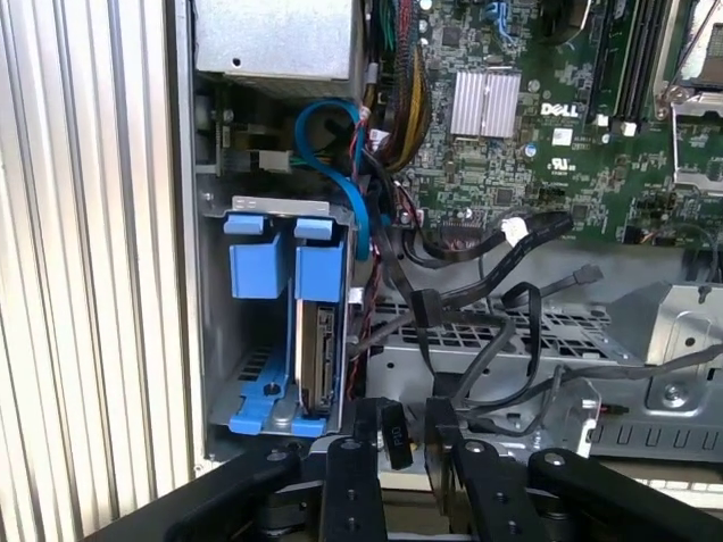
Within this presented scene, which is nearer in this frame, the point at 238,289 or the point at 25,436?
the point at 238,289

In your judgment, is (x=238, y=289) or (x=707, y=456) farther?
(x=707, y=456)

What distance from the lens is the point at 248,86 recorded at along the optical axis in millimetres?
215

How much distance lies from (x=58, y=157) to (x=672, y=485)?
500 mm

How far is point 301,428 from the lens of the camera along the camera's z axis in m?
0.225

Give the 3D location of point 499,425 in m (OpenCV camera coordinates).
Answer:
(0.087, 0.098, 0.281)

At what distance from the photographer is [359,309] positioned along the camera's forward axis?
0.276m

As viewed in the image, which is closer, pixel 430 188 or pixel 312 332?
pixel 312 332

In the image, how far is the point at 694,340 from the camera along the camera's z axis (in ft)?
0.891

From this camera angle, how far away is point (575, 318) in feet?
1.162

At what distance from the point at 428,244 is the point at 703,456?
0.231m

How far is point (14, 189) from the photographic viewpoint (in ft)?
1.194

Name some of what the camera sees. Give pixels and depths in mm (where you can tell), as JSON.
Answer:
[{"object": "small black wire plug", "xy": [393, 436]}, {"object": "motherboard", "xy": [545, 157], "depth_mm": 323}, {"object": "disk", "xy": [318, 356], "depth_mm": 228}]

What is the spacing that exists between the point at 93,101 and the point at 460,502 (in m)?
0.383

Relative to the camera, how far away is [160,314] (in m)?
0.389

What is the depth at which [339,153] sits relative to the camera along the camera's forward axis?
0.889 feet

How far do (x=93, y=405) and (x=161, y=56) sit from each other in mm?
311

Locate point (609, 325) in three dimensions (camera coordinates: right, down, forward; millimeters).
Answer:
(178, 39, 319)
